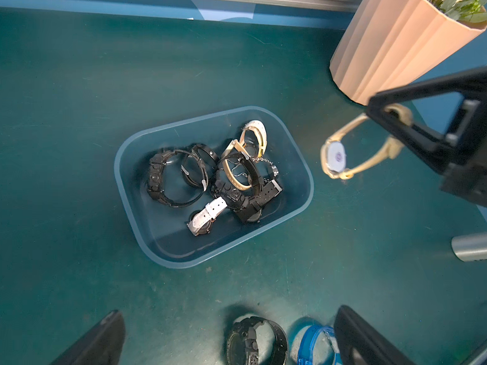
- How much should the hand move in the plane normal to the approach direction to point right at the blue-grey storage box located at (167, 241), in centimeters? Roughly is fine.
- Move the gripper 8 centimeters to the left and 10 centimeters down.
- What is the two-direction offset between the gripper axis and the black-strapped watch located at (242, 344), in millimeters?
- The sideways and vertical offset from the gripper's axis to the black-strapped watch located at (242, 344) is 14 millimeters to the right and 161 millimeters down.
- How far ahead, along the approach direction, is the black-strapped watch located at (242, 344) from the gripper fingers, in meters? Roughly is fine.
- That'd be 0.07 meters.
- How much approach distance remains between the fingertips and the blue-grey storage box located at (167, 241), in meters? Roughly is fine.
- Estimated 0.15 meters.
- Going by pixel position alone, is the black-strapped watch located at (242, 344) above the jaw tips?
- No.
